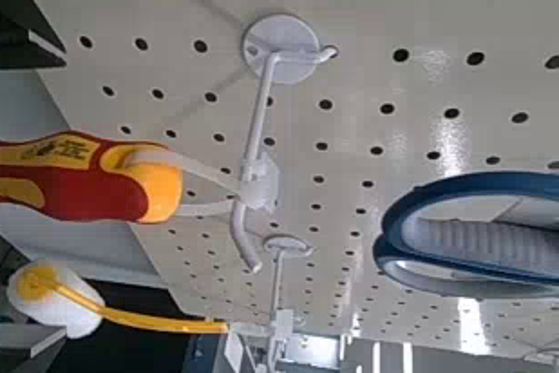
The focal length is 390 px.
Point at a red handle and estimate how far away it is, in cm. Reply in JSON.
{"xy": [46, 174], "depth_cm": 12.3}
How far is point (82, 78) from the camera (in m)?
0.206
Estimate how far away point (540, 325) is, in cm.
35.2
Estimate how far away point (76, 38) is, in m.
0.186
